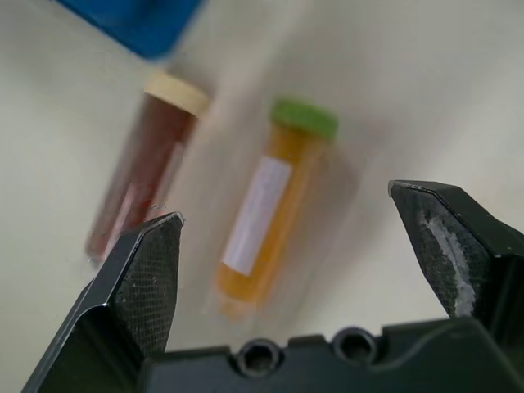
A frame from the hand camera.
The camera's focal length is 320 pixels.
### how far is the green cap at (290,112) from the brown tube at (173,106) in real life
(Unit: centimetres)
5.9 centimeters

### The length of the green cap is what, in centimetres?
3.4 centimeters

